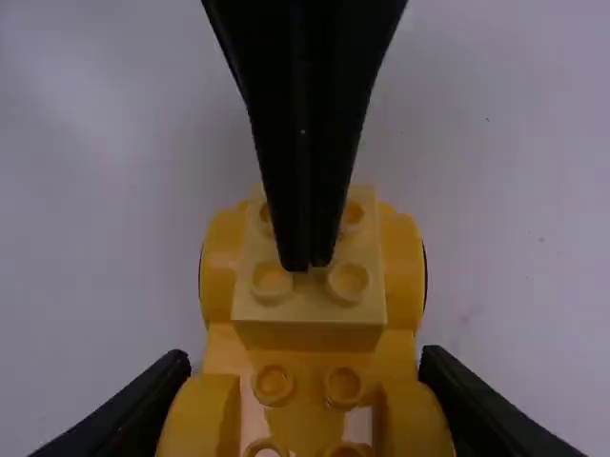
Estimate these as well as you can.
[INFO] depth at point (432, 120): 164 mm
[INFO] further back: the yellow chassis at (311, 367) or point (544, 217): point (544, 217)
[INFO] distance camera to the pale yellow block at (311, 300): 72 mm
[INFO] point (544, 217) ↔ the yellow chassis at (311, 367) distance: 106 mm
[INFO] range the pale yellow block at (311, 300) to point (294, 327): 6 mm
[INFO] point (294, 327) camera depth: 72 mm
[INFO] point (540, 198) range from camera: 138 mm
